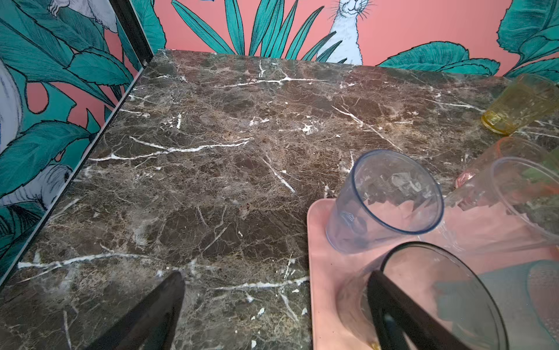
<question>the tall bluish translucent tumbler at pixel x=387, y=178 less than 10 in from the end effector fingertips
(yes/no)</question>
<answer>Yes.</answer>
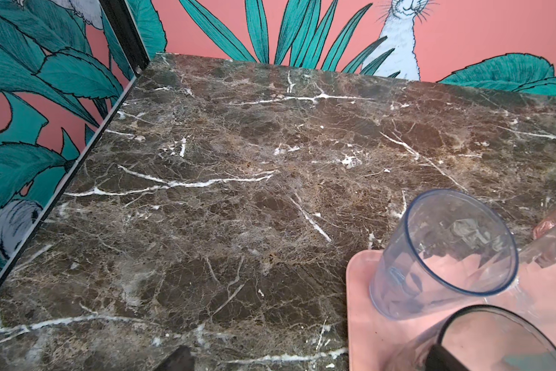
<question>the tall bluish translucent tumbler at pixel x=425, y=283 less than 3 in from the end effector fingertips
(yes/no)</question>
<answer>No.</answer>
